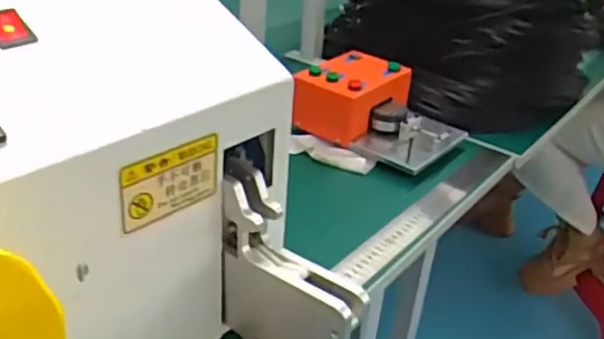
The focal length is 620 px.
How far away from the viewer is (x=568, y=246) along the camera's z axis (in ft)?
5.712

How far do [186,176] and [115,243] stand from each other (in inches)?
2.53

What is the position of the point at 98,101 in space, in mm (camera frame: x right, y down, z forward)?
(-125, -42, 381)

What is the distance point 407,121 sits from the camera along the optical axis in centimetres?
87.8

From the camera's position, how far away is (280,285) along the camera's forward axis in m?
0.458

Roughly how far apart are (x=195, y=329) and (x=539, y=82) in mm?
801

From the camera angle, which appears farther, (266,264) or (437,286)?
(437,286)

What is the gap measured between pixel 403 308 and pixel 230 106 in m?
0.953

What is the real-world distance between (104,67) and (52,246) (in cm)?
12.0

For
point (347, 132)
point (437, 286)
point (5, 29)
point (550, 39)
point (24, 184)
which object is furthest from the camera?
point (437, 286)

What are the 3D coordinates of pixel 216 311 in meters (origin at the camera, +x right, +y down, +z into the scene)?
(-0.071, 0.118, 0.517)

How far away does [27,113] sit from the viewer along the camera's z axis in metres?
0.353

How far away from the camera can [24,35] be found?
39.2 cm

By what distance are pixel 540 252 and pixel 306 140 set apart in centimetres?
119.1

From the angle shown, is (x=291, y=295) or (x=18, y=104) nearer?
(x=18, y=104)

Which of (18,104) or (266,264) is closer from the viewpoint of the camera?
(18,104)

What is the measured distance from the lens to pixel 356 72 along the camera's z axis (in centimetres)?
94.6

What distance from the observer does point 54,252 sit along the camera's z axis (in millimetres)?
364

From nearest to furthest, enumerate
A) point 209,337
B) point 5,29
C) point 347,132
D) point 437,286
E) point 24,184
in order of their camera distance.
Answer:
point 24,184, point 5,29, point 209,337, point 347,132, point 437,286

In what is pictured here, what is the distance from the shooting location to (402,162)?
0.835 m

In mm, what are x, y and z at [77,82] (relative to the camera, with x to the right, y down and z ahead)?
(-140, -54, 386)

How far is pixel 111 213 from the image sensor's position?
0.384 metres

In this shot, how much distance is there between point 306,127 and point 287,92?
16.57 inches
